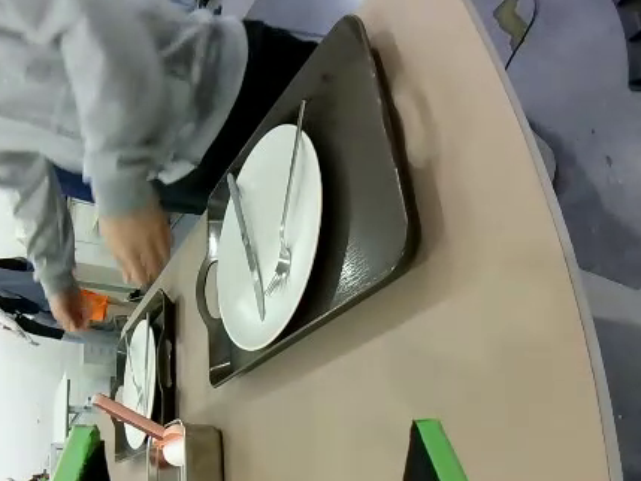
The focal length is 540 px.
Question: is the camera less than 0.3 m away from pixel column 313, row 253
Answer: no

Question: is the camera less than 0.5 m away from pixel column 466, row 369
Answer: yes

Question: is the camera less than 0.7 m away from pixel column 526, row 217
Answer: yes

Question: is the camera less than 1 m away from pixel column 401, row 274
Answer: yes

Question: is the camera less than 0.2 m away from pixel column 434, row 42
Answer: no

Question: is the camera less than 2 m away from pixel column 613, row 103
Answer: yes

